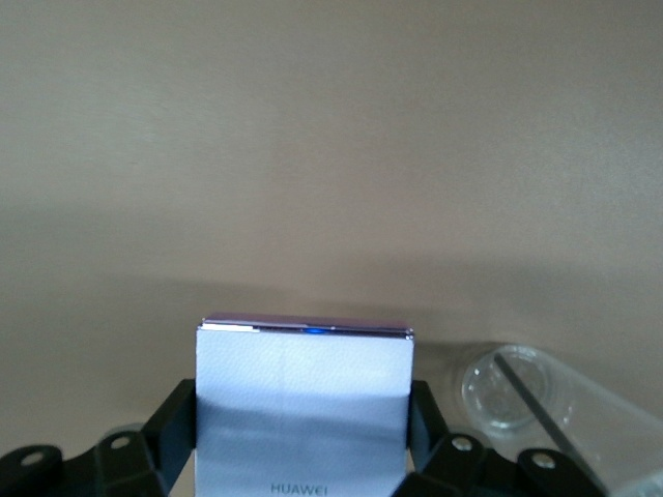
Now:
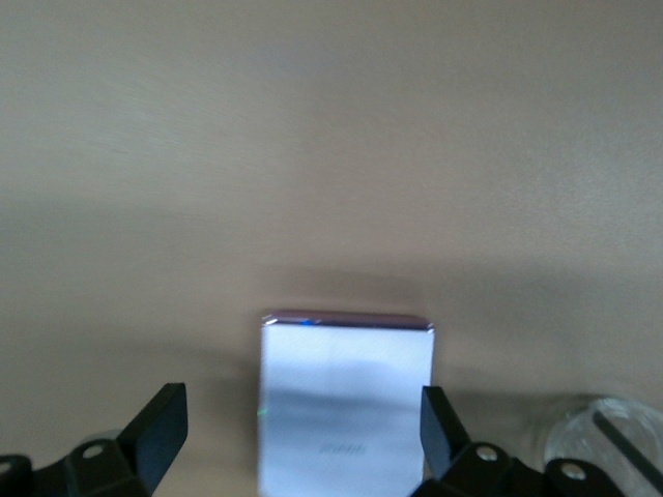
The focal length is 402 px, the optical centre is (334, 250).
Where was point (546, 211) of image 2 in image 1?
[458, 203]
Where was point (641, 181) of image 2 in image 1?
[529, 180]
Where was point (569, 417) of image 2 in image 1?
[478, 359]
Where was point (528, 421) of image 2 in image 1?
[449, 363]
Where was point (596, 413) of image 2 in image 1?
[497, 355]
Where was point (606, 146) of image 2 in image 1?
[502, 153]
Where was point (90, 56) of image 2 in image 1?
[111, 87]
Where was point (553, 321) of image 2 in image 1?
[465, 286]
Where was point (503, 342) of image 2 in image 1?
[428, 302]
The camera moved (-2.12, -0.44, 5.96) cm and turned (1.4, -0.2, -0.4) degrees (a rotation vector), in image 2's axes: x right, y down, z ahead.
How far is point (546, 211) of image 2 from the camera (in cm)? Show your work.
In image 1: (458, 203)
Lens distortion: small
Corrected for the turn = (458, 203) rotated by (-1.4, 0.2, 0.4) degrees = (460, 214)
Disparity in x = 460 - 546 = -86 px
Pixels from centre = 460 - 334 = 126 px
Depth = (focal length * move right - pixels from centre * move ahead) / disparity = (402 * (-2.12) - 126 * 5.96) / (-86) = (-852.24 - 750.96) / (-86) = -1603.2 / (-86) = 18.6 cm
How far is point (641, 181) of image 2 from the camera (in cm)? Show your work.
In image 1: (529, 180)
Lens distortion: small
Corrected for the turn = (529, 180) rotated by (-1.4, 0.2, 0.4) degrees = (530, 191)
Disparity in x = 530 - 641 = -111 px
Pixels from centre = 530 - 334 = 196 px
Depth = (focal length * move right - pixels from centre * move ahead) / disparity = (402 * (-2.12) - 196 * 5.96) / (-111) = (-852.24 - 1168.16) / (-111) = -2020.4 / (-111) = 18.2 cm
